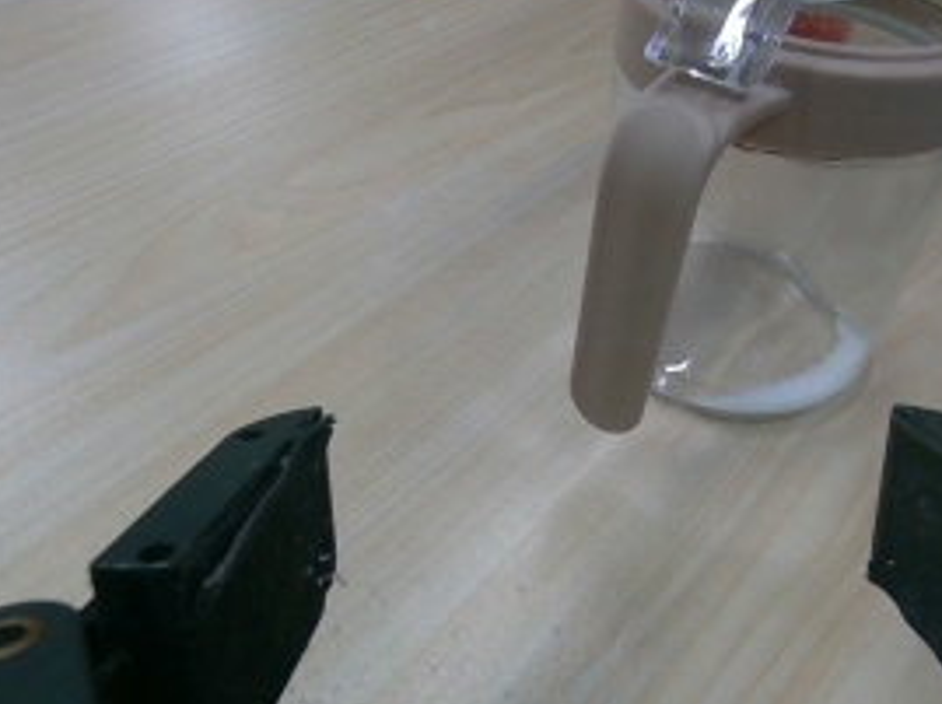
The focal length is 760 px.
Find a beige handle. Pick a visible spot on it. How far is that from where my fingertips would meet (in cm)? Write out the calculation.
Where the fingertips would meet: pixel (611, 446), depth ≈ 11.4 cm
Beige handle: pixel (684, 124), depth ≈ 12.3 cm
Forward = object depth − fingertip depth = 12.3 − 11.4 = 0.9 cm
Right of the fingertips ≈ 1.3 cm
Down from the fingertips ≈ -5.2 cm
Total distance = √(forward² + right² + down²) = √(0.9² + 1.3² + (-5.2)²) = 5.4 cm
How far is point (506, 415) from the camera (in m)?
0.197
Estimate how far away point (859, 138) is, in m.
0.135
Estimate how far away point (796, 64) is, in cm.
12.8
